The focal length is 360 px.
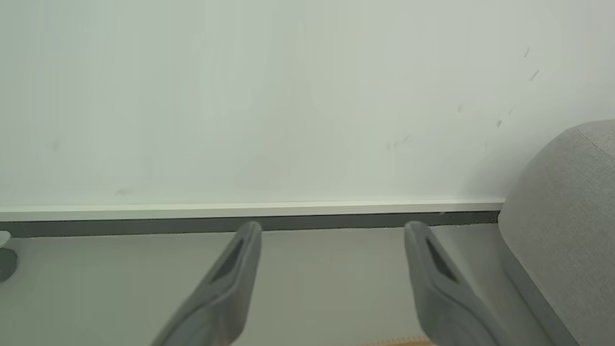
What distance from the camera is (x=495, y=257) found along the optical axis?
69.8 centimetres

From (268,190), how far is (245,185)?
0.143 feet

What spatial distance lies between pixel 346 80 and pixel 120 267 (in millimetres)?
502

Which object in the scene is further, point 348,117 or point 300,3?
point 348,117

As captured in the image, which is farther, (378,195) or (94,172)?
(378,195)

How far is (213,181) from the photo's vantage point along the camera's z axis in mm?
659

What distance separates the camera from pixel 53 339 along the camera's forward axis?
20.13 inches

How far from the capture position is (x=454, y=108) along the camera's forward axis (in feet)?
2.084

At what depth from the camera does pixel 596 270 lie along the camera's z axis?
0.424 metres

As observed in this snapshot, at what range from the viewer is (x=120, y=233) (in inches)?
27.03

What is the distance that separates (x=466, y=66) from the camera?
23.53 inches

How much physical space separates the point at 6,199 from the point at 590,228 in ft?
2.997

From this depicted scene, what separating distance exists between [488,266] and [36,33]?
833 millimetres

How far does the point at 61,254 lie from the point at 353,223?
545mm

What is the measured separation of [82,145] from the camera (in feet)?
1.962

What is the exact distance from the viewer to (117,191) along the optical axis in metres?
0.648

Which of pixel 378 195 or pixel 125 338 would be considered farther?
pixel 378 195

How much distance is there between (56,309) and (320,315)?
1.367ft

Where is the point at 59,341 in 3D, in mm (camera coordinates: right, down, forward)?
(-364, 246, 510)

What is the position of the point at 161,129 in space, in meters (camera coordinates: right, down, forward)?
(-0.230, -0.067, 0.599)

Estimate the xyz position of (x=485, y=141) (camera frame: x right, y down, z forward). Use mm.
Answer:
(343, -60, 679)
